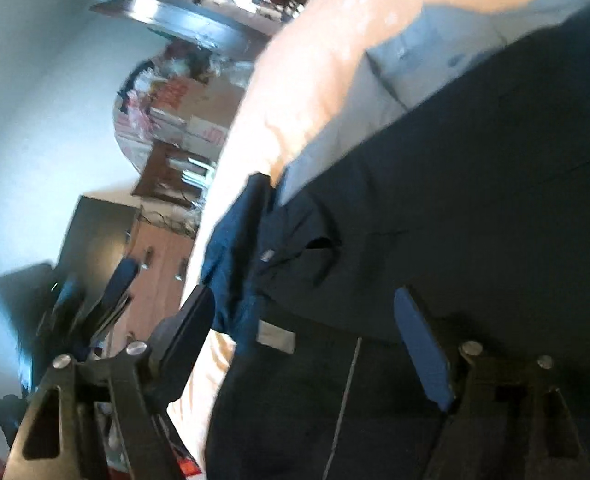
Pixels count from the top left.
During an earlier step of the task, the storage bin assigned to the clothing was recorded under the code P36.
**Question:** Estimate the true distance between point (302, 288) and the wooden dresser at (158, 277). Roughly is fine.
**Answer:** 50 inches

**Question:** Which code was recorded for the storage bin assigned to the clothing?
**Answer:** The recorded storage bin code was P36.

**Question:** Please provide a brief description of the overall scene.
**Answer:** The photograph shows an indoor room in which dark and grey clothing is spread over a peach-coloured fabric surface. Black gripper fingers appear along the lower edge of the view. Brown wooden furniture and assorted clutter are visible in the background against a pale wall.

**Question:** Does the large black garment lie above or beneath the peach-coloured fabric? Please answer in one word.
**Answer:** Above

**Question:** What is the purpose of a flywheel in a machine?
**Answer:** A flywheel stores rotational energy and helps to keep the speed of a machine steady.

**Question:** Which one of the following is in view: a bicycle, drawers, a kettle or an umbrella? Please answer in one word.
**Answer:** Drawers

